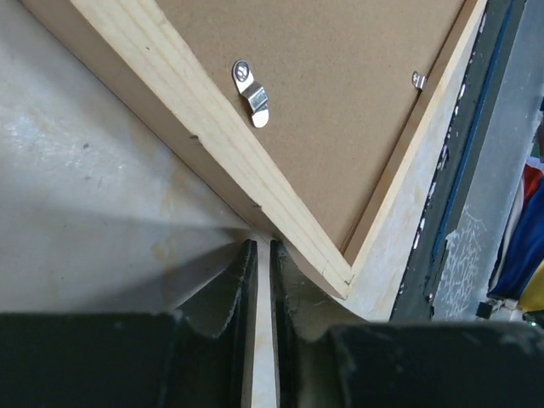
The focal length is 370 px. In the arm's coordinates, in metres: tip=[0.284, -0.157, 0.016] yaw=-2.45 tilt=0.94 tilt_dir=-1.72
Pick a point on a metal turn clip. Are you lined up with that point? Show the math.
Metal turn clip: at (250, 90)
Going straight down, the gripper lands at: (252, 246)
Gap right in the picture: about -0.009 m
Gap up in the picture: about 0.062 m
Picture right, in the arm's axes = (cos(yaw), sin(yaw)) = (cos(-2.45), sin(-2.45)) = (-0.770, -0.638)
Picture up, in the arm's axes = (-sin(yaw), cos(yaw)) = (0.638, -0.770)
Move = gap right * picture right + gap up * picture up = -0.009 * (-0.770, -0.638) + 0.062 * (0.638, -0.770) = (0.046, -0.042) m
New position = tip + move = (0.284, -0.157) + (0.046, -0.042) = (0.330, -0.199) m
Distance to move = sqrt(0.046^2 + (-0.042)^2) = 0.062 m
Lined up (within 0.02 m)? 0.062 >= 0.02, so no
